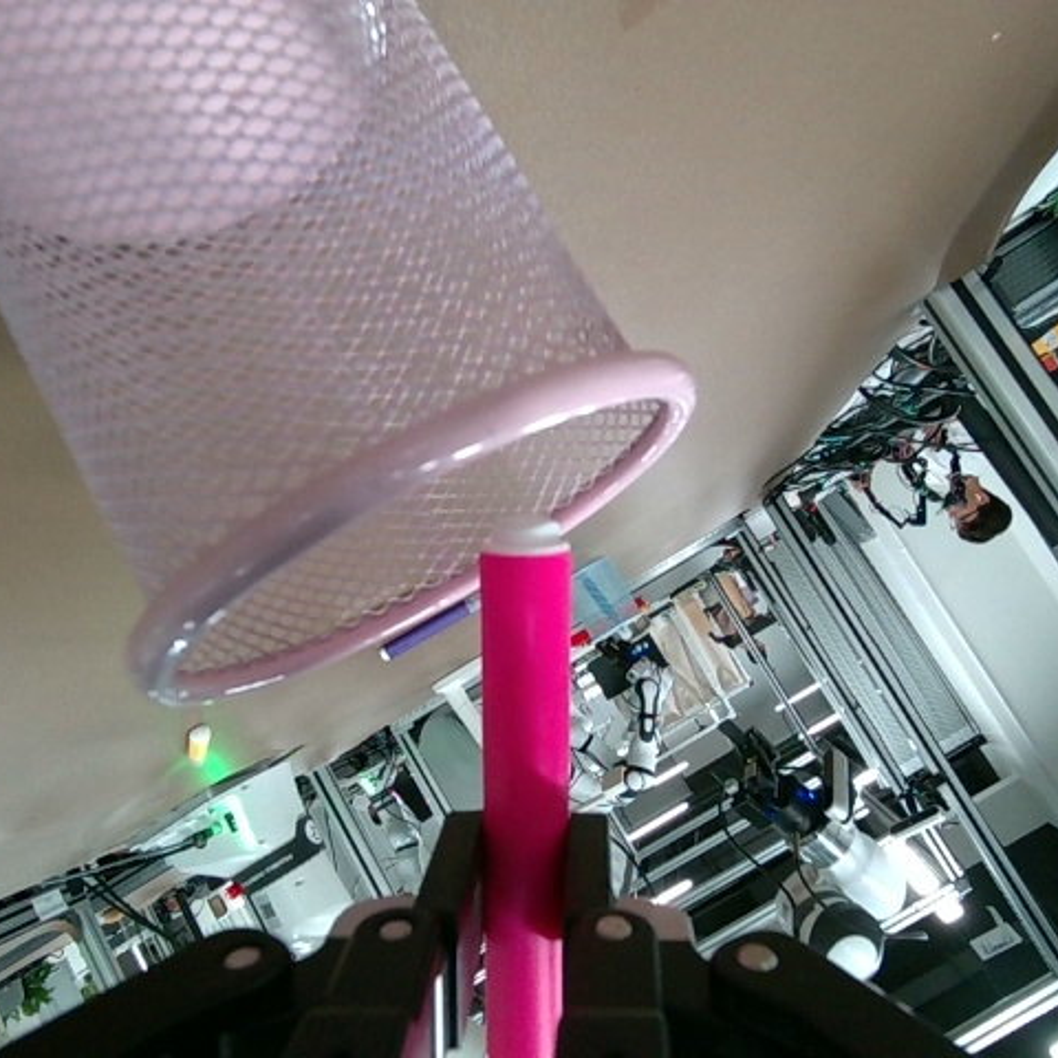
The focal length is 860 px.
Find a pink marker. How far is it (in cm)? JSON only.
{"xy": [530, 556], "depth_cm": 12.8}
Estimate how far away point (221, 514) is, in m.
0.10
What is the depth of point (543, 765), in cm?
13.6
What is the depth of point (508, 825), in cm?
13.9
